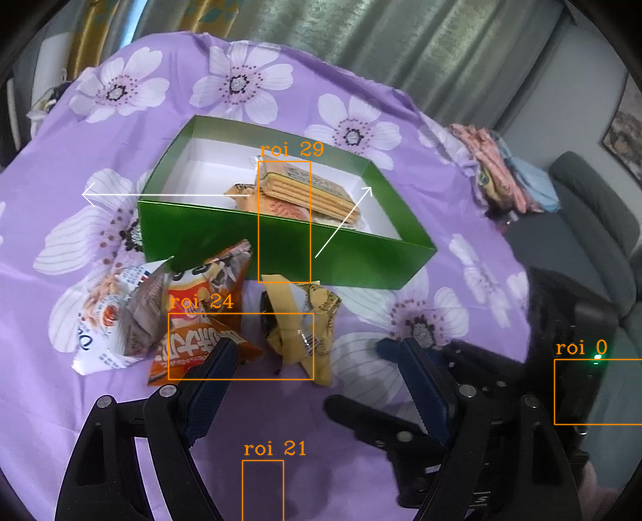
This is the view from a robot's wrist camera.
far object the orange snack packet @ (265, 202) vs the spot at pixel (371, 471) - The orange snack packet @ (265, 202).
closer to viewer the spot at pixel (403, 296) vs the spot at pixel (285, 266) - The spot at pixel (285, 266).
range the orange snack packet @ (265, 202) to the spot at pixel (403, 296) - 0.185 m.
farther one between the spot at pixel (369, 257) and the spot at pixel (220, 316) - The spot at pixel (369, 257).
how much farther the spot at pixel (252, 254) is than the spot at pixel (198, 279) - 0.050 m.
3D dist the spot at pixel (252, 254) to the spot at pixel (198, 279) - 0.057 m.
